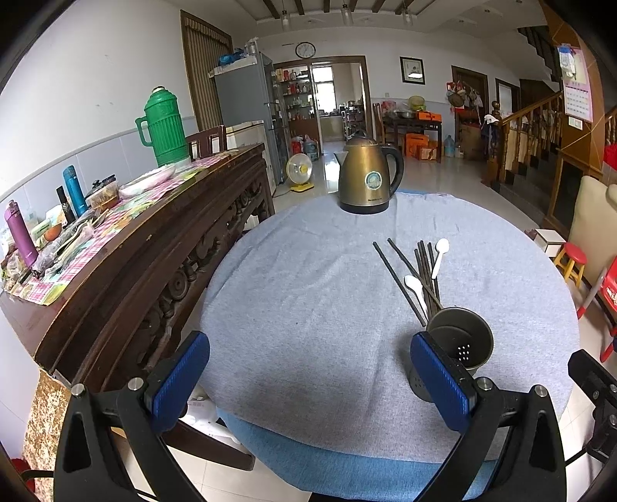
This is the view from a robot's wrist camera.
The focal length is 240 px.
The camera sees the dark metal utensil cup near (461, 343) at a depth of 220 millimeters.
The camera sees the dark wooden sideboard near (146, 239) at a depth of 307 millimeters.
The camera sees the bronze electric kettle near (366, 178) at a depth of 599 millimeters.
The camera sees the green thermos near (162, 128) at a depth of 587 millimeters.
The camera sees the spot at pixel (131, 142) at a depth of 1133 millimeters.
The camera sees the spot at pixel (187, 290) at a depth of 432 millimeters.
